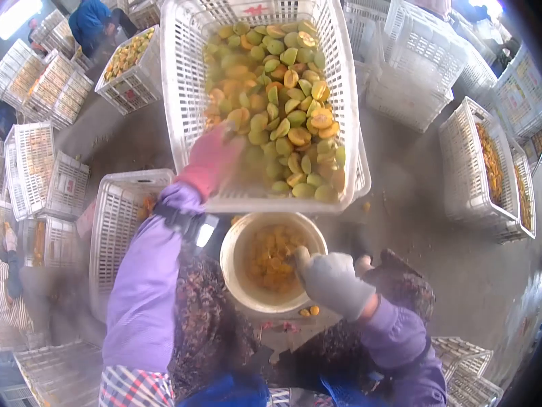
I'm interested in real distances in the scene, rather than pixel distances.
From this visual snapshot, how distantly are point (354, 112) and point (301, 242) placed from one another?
42.5 cm

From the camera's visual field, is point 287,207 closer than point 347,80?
No

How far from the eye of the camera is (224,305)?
36.0 centimetres

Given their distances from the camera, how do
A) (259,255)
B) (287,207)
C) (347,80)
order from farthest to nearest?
(259,255)
(287,207)
(347,80)

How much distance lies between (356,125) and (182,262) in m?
0.389

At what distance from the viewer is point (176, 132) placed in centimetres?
37.1

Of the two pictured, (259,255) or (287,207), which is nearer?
(287,207)

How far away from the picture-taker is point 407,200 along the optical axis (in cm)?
75.0

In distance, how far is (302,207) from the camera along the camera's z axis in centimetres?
42.9

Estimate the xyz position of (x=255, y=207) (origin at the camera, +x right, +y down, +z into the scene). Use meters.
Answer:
(-0.031, 0.009, 0.425)

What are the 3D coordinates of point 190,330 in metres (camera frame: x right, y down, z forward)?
(-0.134, 0.219, 0.291)

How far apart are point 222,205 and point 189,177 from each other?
14.3cm

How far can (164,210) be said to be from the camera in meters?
0.264

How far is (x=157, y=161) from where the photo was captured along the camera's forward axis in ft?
2.802

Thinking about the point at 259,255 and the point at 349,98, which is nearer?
the point at 349,98

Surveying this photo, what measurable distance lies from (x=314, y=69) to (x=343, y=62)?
168 mm

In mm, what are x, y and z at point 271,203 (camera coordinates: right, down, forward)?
(1, 0, 434)

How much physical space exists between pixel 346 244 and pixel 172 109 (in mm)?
664

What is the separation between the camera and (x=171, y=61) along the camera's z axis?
326 mm

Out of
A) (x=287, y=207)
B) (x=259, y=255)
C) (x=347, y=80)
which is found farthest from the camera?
(x=259, y=255)

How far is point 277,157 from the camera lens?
1.568 ft

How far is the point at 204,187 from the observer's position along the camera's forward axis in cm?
30.4

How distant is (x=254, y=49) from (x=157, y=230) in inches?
21.15
